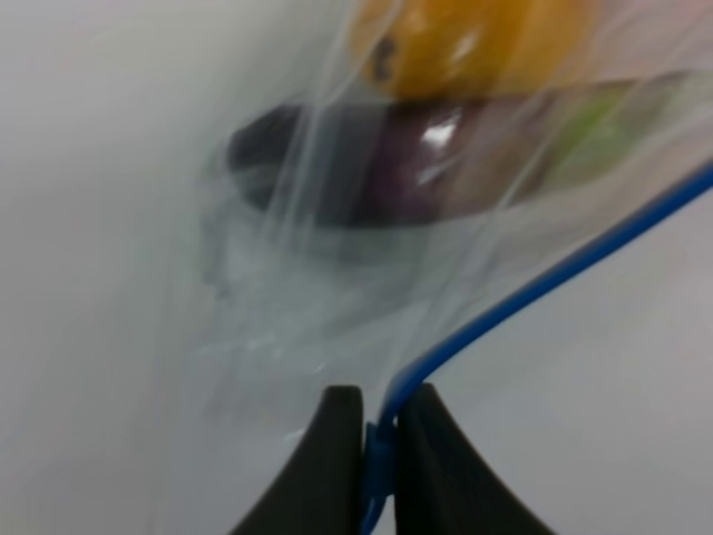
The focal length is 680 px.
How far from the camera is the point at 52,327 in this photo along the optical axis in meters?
0.264

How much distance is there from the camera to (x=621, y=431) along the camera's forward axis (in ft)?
0.633

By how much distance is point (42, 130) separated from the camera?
0.907 feet

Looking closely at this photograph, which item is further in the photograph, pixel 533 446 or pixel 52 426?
pixel 52 426

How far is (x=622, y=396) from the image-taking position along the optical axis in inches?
7.62

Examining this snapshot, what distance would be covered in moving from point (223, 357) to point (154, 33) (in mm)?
125

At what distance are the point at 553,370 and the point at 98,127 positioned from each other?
0.624 feet

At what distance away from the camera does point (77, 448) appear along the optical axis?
10.00 inches

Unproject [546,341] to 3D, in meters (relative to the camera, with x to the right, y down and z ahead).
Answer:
(0.057, 0.023, 0.203)

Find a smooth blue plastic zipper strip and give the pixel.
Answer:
[558, 273]

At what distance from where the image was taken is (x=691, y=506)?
184 mm

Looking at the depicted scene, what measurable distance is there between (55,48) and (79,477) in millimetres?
171

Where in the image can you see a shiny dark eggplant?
[368, 173]

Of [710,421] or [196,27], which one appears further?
[196,27]

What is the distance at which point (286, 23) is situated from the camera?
0.241m

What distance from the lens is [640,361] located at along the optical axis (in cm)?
19.4

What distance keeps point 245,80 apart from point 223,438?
12.7 centimetres

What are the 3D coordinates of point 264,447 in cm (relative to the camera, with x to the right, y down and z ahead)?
(-3.1, 6.3, 23.4)
